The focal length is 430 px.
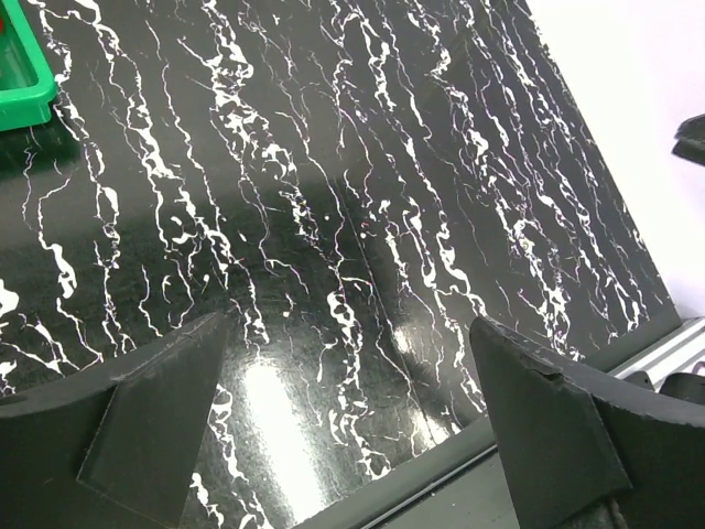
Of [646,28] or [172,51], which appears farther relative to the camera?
[646,28]

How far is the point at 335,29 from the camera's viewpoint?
0.595 m

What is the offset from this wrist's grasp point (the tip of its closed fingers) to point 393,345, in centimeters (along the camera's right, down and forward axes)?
(4.8, 7.0, 34.8)

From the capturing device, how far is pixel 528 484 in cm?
10.4

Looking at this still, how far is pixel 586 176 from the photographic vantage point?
712mm

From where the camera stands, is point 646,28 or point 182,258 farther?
point 646,28

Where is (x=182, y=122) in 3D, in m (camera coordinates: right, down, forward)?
(-0.191, -0.162, 0.474)

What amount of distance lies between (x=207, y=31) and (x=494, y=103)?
431 millimetres

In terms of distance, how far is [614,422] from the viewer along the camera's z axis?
0.230 ft

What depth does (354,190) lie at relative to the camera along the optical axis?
53.4 centimetres

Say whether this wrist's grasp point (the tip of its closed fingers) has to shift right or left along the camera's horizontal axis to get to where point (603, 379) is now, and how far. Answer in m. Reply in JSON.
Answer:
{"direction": "right", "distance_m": 0.055}

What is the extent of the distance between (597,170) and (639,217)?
112 millimetres

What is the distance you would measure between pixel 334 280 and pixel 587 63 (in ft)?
2.157

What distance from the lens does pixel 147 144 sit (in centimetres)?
45.2

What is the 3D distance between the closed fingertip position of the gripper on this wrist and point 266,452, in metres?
0.322

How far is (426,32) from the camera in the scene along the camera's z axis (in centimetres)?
66.3

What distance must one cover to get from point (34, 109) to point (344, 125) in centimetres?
32.8

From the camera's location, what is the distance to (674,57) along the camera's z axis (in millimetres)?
665

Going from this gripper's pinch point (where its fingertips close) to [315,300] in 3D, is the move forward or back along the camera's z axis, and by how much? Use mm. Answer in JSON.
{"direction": "forward", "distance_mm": 327}

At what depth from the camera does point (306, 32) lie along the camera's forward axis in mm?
574

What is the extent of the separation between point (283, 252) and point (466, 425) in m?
0.294

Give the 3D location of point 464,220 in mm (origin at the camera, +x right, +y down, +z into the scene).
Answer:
(151, -65, 587)

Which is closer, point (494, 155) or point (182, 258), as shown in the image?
point (182, 258)

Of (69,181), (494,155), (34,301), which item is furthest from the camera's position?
(494,155)

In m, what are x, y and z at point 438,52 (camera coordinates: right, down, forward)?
(0.131, -0.334, 0.660)

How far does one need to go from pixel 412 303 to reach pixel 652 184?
1.737ft

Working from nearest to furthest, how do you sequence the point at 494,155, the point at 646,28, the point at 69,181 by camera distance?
the point at 69,181 < the point at 494,155 < the point at 646,28
